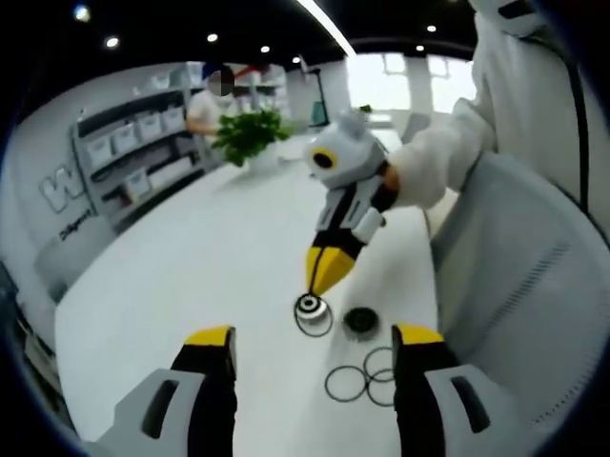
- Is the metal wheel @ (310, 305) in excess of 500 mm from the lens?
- Nope
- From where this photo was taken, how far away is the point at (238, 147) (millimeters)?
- About 737 mm
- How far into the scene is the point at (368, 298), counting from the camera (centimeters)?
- About 26 cm
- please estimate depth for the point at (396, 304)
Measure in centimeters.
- About 24 cm
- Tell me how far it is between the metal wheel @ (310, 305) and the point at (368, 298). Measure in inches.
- About 3 in
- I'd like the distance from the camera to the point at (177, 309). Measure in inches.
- About 11 in
